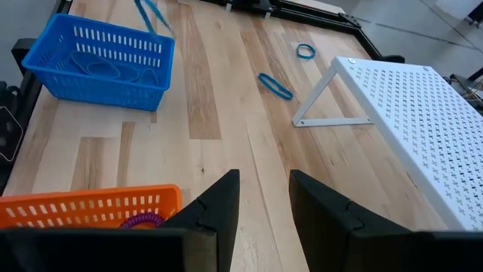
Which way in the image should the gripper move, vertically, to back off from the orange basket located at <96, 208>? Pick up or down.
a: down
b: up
b
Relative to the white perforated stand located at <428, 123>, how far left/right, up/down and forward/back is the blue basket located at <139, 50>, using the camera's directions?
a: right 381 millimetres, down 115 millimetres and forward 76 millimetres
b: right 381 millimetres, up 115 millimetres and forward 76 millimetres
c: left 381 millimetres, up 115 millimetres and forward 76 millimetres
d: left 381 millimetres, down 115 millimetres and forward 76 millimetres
c
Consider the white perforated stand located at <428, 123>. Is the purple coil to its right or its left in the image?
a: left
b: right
a
